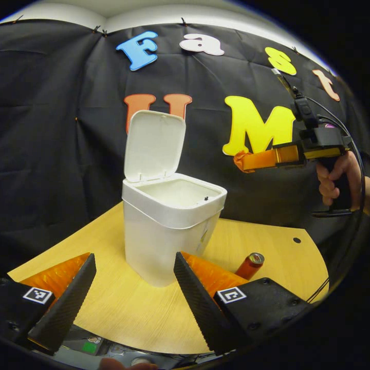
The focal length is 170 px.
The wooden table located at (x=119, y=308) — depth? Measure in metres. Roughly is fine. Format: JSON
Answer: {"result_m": 0.25}
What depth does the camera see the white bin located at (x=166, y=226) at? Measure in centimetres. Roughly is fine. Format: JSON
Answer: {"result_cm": 27}
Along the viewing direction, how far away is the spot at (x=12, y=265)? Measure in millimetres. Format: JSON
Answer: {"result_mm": 406}
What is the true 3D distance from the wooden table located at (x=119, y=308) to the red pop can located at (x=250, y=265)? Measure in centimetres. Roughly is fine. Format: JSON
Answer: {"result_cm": 34}
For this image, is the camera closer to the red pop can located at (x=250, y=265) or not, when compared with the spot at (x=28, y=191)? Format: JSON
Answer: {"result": true}
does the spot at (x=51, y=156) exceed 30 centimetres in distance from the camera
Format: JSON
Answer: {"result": true}
